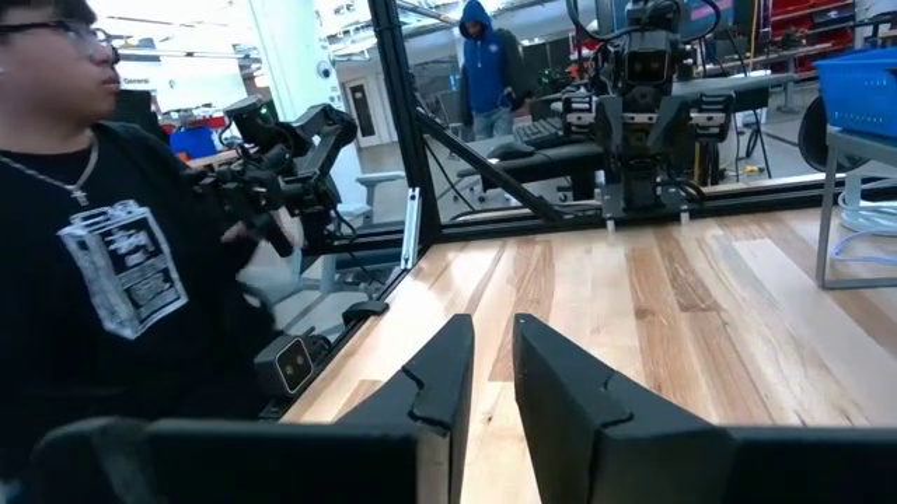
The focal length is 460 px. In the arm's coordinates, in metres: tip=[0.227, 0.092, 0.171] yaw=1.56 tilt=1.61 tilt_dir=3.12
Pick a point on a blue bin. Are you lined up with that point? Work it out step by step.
Blue bin: at (858, 76)
Going straight down, the gripper lands: below the image
Gap right in the image ≈ 0.310 m
Gap up in the image ≈ 0.274 m
Image right, in the arm's axes = (cos(yaw), sin(yaw)) = (cos(1.56), sin(1.56)) = (0.011, 1.000)
Image up, in the arm's axes = (-sin(yaw), cos(yaw)) = (-1.000, 0.011)
Move = gap right × image right + gap up × image up = 0.310 × (0.011, 1.000) + 0.274 × (-1.000, 0.011) = (-0.271, 0.313) m
New position = tip + move = (0.227, 0.092) + (-0.271, 0.313) = (-0.044, 0.405) m
Distance to move = √((-0.271)² + 0.313²) = 0.414 m
Lined up (within 0.02 m)? 0.414 ≥ 0.02, so no
